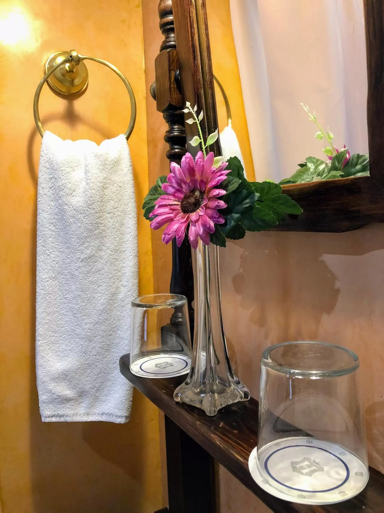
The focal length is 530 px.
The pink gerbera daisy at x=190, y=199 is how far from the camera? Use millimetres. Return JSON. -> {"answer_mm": 505}
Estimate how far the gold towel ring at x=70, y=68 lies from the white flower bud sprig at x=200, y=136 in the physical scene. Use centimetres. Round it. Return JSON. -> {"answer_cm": 32}
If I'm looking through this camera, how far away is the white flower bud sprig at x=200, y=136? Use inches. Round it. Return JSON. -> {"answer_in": 22}
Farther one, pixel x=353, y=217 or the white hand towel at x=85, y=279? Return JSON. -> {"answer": "white hand towel at x=85, y=279"}
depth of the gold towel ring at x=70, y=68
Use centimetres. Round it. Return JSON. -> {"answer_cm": 77}
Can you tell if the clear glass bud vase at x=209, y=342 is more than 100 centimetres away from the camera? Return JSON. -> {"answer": false}
